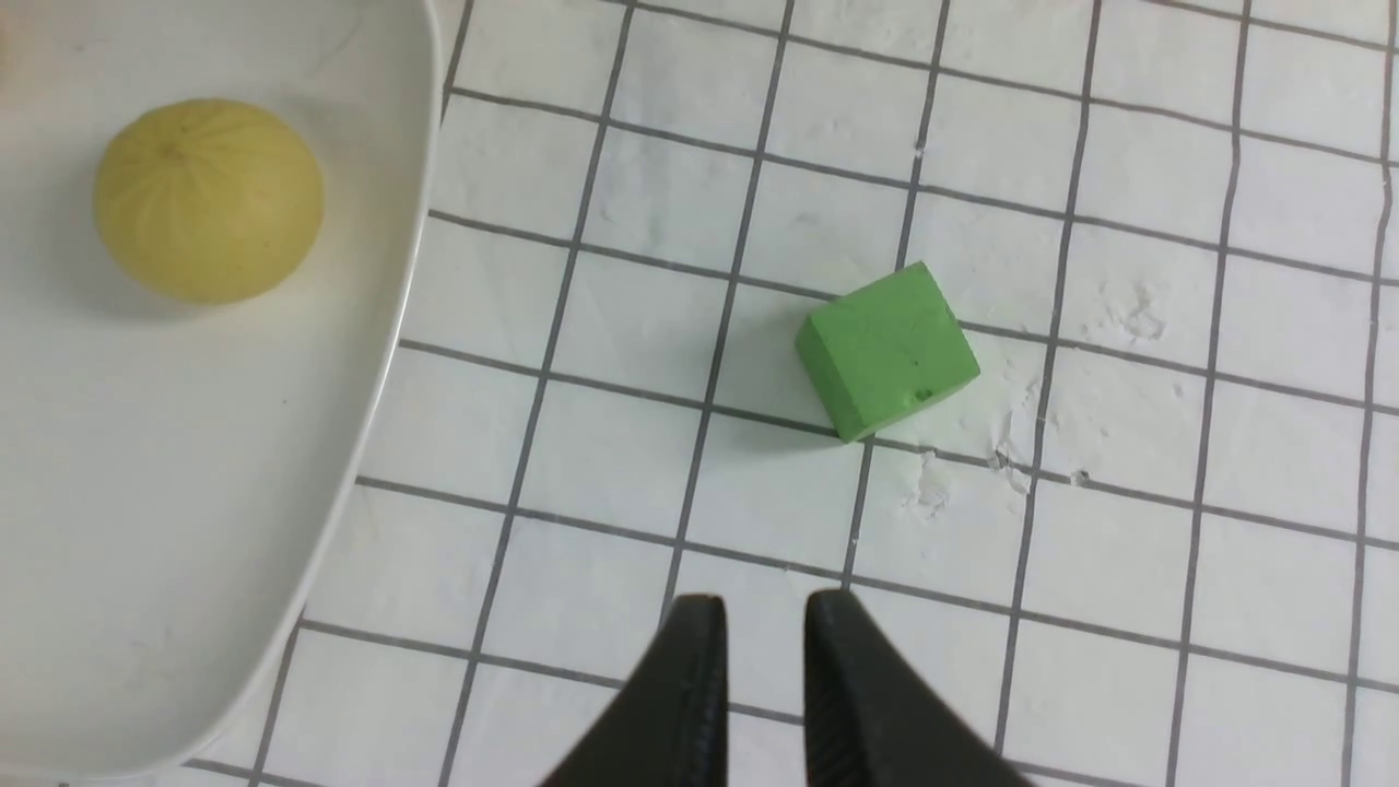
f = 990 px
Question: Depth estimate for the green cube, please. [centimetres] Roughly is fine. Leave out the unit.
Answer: 25

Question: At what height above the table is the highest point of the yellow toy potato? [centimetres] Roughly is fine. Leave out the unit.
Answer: 4

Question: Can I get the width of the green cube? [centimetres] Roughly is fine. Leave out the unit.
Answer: 4

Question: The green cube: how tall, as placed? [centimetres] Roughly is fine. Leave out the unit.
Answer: 4

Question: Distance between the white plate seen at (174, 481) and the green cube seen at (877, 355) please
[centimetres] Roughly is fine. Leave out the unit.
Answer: 19

